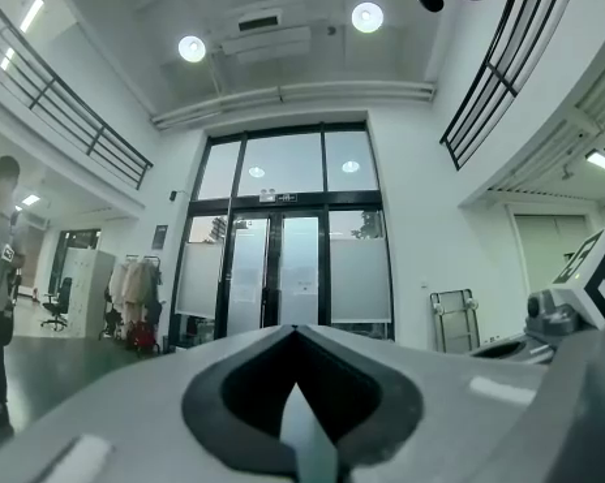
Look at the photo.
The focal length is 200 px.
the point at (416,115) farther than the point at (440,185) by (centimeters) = 44
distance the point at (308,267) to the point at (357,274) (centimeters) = 71
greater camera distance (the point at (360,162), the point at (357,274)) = point at (360,162)
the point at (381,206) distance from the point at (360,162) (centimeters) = 94
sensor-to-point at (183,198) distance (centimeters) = 312
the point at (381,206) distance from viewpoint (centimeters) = 290
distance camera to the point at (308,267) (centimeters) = 281
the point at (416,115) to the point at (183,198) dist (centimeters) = 466
